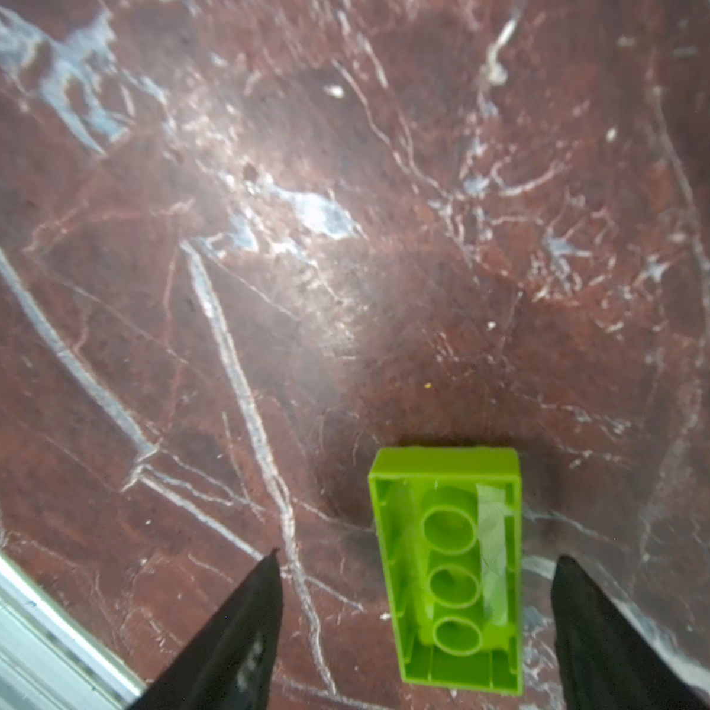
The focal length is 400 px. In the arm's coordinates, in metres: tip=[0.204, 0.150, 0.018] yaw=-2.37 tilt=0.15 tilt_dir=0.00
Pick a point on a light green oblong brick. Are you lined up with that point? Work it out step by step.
Light green oblong brick: at (445, 571)
Spot straight below the gripper: (418, 564)
Offset right in the image ≈ 0.006 m
Offset up in the image ≈ -0.002 m
Image right, in the arm's axes = (cos(yaw), sin(yaw)) = (cos(-2.37), sin(-2.37)) = (-0.717, -0.697)
Image up, in the arm's axes = (-sin(yaw), cos(yaw)) = (0.697, -0.717)
Move = offset right × image right + offset up × image up = 0.006 × (-0.717, -0.697) + (-0.002) × (0.697, -0.717) = (-0.006, -0.003) m
Target = tip + move = (0.204, 0.150) + (-0.006, -0.003) = (0.198, 0.147) m
Length of the move = √((-0.006)² + (-0.003)²) = 0.007 m
Lined up (within 0.02 m)? 0.007 < 0.02, so yes
